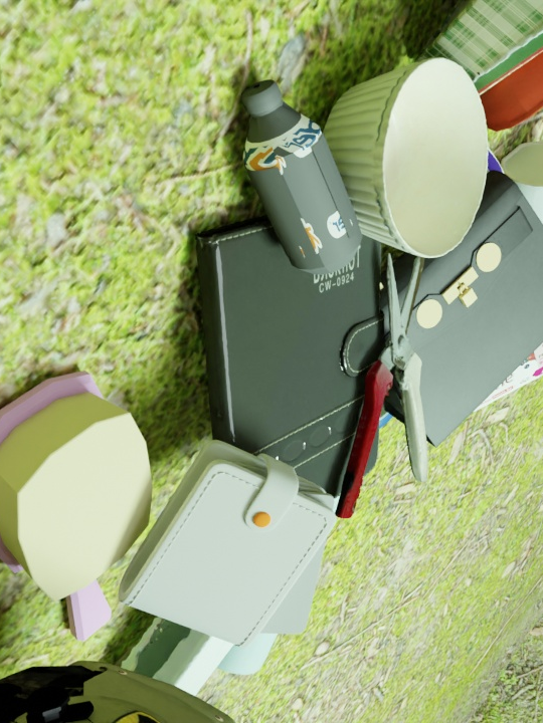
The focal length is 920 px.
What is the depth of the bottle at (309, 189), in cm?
51.0
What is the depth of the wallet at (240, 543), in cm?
55.2
